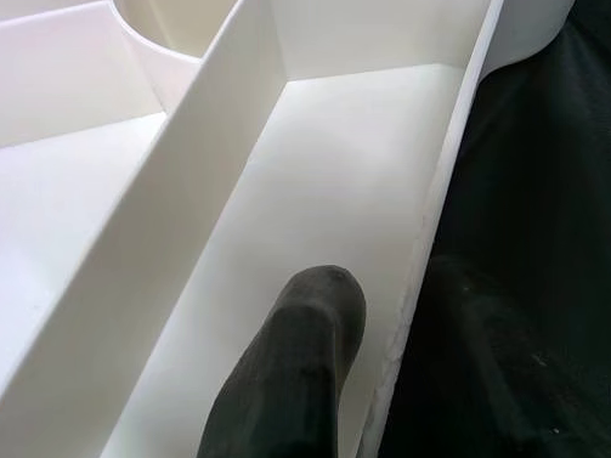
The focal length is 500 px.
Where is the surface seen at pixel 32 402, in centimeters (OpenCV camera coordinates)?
(-4.9, 3.1, 9.0)

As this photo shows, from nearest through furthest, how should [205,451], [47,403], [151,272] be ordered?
[205,451] → [47,403] → [151,272]

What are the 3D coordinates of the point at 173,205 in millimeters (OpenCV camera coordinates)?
(-32, -6, 123)

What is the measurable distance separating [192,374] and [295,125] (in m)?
0.080

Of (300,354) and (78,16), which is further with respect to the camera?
(78,16)

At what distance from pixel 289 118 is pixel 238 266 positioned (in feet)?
0.175

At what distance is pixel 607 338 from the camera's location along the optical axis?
3.80 inches

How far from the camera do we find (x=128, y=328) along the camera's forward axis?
0.112m

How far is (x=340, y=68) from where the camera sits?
0.163m

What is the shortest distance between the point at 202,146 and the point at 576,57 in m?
0.106

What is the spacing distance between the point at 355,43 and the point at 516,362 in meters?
0.122

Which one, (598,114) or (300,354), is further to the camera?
(598,114)

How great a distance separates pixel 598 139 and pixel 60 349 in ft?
0.427

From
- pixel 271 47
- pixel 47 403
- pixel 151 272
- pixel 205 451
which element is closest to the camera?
pixel 205 451

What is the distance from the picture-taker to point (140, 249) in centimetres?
11.2

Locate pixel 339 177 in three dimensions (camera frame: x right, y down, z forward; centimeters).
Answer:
(0.9, -1.4, 13.3)

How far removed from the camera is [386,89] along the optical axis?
149 millimetres

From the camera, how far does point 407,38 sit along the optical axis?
0.482 feet

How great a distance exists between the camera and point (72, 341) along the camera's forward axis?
97mm

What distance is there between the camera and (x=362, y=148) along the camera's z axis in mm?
136

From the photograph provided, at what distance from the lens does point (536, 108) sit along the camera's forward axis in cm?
12.9

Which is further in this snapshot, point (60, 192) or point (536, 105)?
point (60, 192)

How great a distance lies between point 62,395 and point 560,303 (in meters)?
0.102
